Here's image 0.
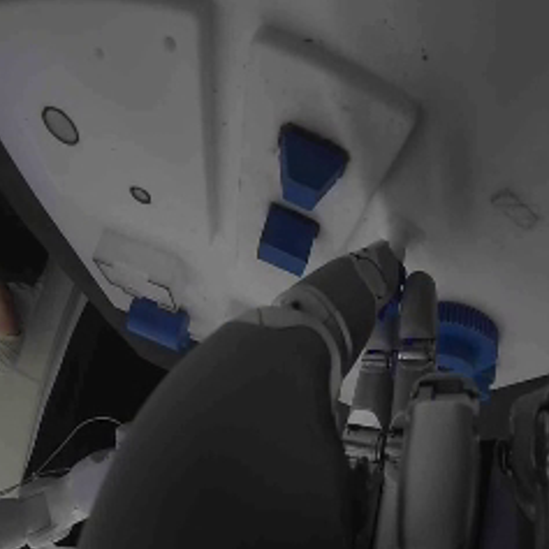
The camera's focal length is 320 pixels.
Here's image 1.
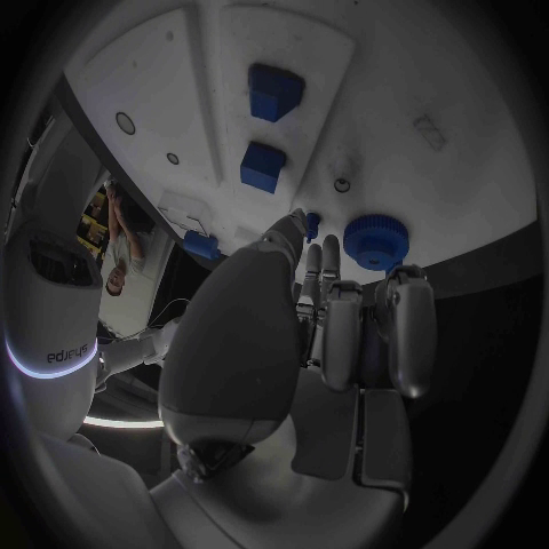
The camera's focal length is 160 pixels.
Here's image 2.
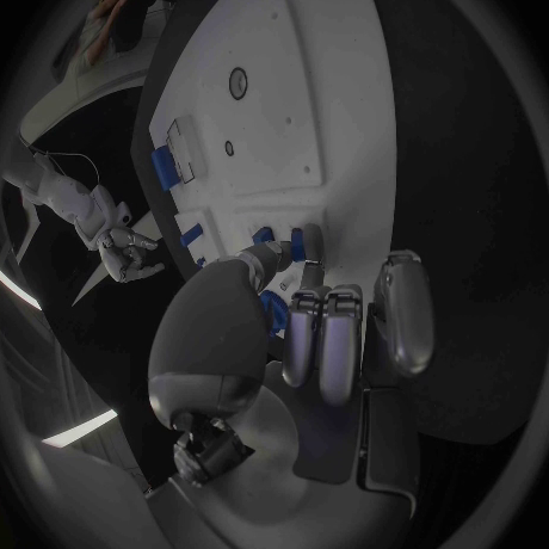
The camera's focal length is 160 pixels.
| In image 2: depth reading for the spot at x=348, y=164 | 9.6 cm |
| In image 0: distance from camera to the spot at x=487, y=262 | 12.5 cm |
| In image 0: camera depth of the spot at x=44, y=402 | 135.0 cm |
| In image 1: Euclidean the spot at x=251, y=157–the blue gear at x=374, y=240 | 10.7 cm |
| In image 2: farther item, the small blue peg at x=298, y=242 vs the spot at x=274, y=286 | the spot at x=274, y=286 |
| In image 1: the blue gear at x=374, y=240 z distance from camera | 11.5 cm |
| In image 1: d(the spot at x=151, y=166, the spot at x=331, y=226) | 19.0 cm |
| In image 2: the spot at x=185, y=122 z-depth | 15.4 cm |
